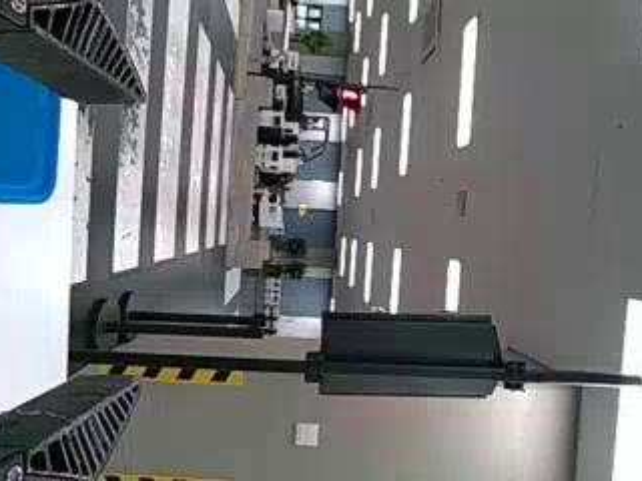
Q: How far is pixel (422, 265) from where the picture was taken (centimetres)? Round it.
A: 529 centimetres
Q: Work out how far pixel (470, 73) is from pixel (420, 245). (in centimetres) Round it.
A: 209 centimetres
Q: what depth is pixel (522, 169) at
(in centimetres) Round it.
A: 314 centimetres
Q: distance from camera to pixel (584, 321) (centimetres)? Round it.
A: 240 centimetres
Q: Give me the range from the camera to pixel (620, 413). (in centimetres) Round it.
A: 211 centimetres
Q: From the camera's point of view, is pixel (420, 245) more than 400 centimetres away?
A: yes
